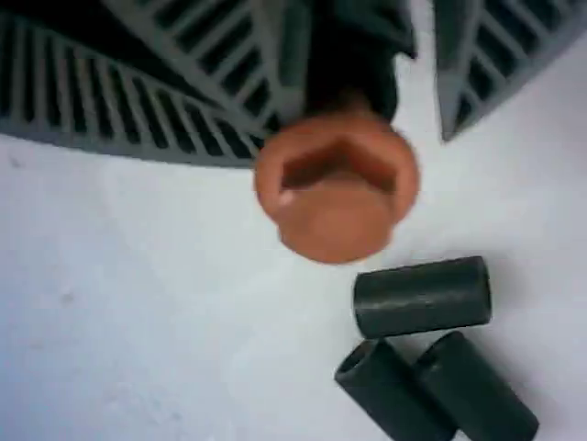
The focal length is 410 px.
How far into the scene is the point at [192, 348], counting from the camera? It's roughly 20.8 cm from the lens.
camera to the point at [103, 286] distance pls Roughly 21.4 cm.
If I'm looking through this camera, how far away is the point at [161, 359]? Roughly 20.4 cm.
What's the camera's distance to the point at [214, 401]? About 20.1 cm from the camera.
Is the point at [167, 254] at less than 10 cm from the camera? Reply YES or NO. NO
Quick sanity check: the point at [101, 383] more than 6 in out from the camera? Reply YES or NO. YES
